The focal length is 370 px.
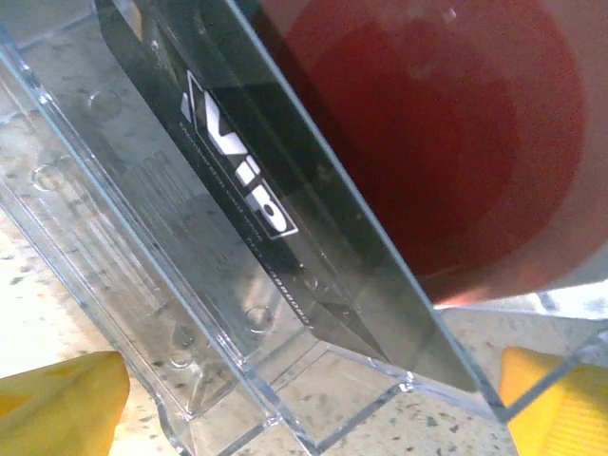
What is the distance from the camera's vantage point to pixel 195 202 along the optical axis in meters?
0.11

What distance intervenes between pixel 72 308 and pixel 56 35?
3.00 inches

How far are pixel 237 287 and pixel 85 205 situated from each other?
0.05 meters

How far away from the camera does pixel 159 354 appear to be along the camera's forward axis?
108 mm

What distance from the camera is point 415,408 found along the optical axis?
5.03 inches

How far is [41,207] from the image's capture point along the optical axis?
0.10m

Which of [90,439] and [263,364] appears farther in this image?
[263,364]

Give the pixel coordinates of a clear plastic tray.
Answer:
(95, 229)

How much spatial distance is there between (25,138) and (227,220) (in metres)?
0.06

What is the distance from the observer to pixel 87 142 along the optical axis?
0.10 meters

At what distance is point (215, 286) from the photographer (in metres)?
0.11

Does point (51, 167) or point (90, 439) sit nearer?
point (90, 439)

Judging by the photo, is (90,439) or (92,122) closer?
(90,439)

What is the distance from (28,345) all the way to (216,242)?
5.7 centimetres

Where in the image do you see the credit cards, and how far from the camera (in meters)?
(237, 177), 0.080 meters

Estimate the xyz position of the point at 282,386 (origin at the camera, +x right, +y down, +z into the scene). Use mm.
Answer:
(-7, 48, 116)

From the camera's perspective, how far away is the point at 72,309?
0.10 m

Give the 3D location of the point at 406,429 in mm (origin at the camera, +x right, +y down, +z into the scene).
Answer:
(35, 68, 127)

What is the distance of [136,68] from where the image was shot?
9.4cm
